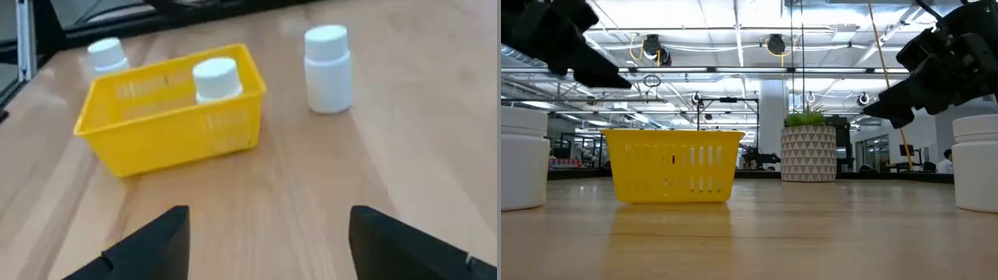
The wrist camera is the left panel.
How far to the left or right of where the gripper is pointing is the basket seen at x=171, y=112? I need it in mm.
54 to the left
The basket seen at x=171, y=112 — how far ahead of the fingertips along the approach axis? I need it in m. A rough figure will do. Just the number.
0.20
